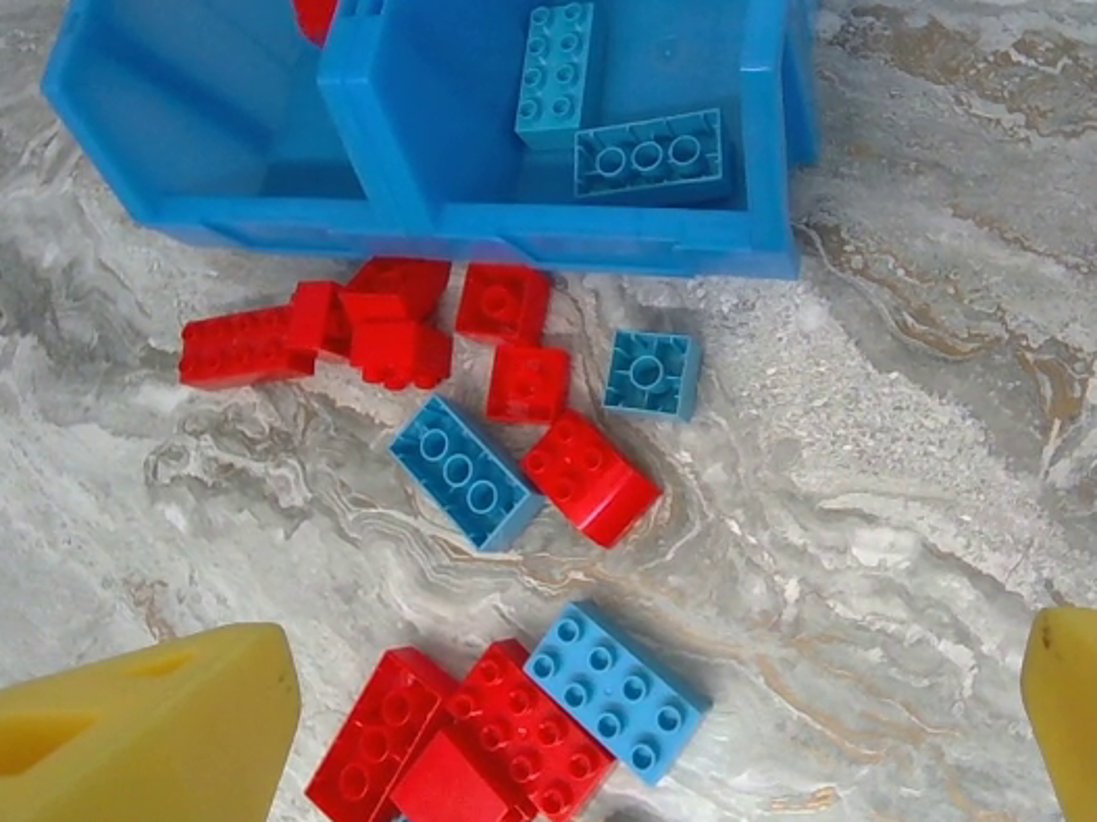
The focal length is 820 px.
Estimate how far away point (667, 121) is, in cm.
33.7
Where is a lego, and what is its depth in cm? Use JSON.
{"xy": [579, 471], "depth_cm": 31.8}
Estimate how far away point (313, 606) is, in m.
0.360
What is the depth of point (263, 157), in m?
0.426
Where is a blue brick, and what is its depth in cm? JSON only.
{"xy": [594, 669], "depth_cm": 29.3}
